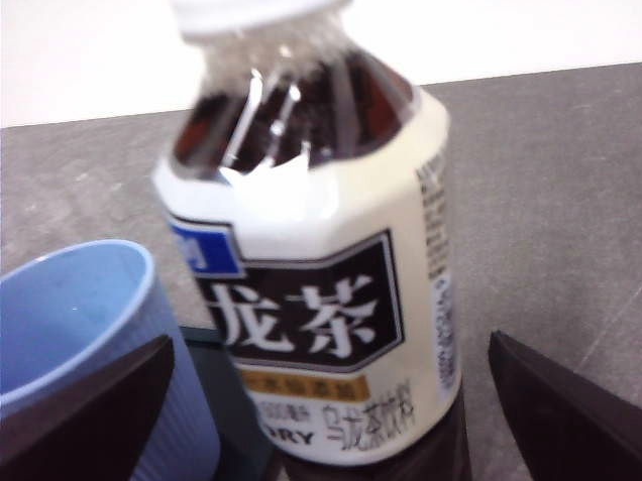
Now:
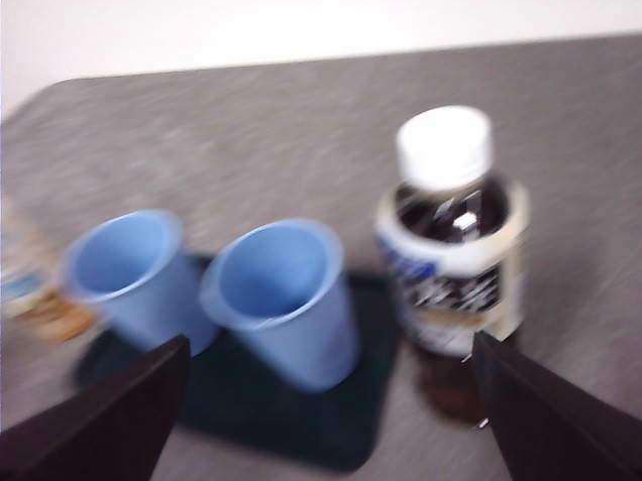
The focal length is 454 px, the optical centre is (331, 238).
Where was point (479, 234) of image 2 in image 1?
[326, 157]
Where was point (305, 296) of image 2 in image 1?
hidden
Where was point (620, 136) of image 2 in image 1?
[595, 167]
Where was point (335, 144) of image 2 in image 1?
hidden
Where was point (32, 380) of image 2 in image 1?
out of view
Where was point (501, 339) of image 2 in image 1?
[417, 424]
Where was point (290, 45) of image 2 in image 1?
hidden
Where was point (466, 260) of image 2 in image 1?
[295, 217]
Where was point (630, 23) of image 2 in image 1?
[595, 61]
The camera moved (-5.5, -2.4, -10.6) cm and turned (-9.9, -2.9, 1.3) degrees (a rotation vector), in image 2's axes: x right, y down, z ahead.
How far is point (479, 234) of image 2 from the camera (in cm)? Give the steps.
Same point in image 1: (326, 157)
Lens distortion: small
With the camera's turn undone = (326, 157) rotated by (9.9, 2.9, -1.3) degrees = (347, 72)
Shift in y = 72 - 234 = -162 px
Pixels from centre = 72 - 238 = -166 px
Depth = (focal length * move down - pixels from centre * move ahead) / shift = (454 * (-2.4) - (-166) * (-10.6)) / (-162) = (-1089.6 - 1759.6) / (-162) = -2849.2 / (-162) = 17.6 cm
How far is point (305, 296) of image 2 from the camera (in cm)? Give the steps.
Same point in image 1: hidden, so can't triangulate
Estimated depth ~ 33.6 cm
